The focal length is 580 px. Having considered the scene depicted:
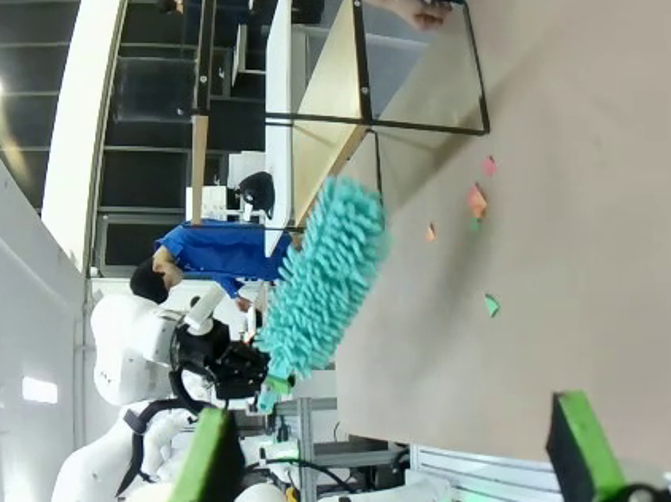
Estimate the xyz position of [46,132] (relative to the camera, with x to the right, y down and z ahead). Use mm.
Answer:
(-2729, -1112, 4844)

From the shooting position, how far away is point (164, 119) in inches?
199.70

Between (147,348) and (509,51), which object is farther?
(147,348)

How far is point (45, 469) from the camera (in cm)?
392.0

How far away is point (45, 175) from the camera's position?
4861 mm

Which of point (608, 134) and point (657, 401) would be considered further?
point (608, 134)

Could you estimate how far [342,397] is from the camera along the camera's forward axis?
127.4 centimetres

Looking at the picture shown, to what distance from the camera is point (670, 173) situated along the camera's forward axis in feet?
1.246

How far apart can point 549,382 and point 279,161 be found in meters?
2.090

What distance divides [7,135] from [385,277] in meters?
5.051

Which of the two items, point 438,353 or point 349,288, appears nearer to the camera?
point 349,288

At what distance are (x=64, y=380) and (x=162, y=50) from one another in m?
3.240

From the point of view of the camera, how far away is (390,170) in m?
0.991

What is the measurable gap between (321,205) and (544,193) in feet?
0.828

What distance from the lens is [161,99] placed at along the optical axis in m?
5.093

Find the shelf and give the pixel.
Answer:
[317,70]

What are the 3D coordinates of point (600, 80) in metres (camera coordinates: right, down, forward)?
(0.235, -0.154, 0.457)

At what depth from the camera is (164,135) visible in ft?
17.242
